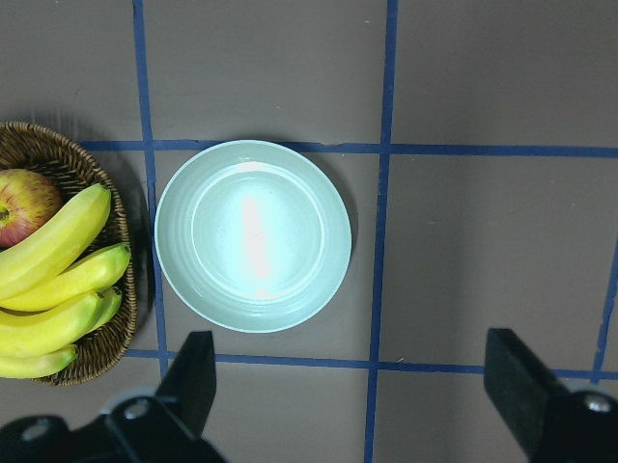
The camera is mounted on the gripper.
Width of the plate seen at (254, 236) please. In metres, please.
Maybe 0.197 m.

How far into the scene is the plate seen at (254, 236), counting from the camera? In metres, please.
The plate seen at (254, 236) sits about 0.467 m away.

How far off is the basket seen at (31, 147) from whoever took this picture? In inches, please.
17.6 in.

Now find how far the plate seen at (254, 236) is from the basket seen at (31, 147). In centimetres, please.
Roughly 23.7 cm in a straight line.

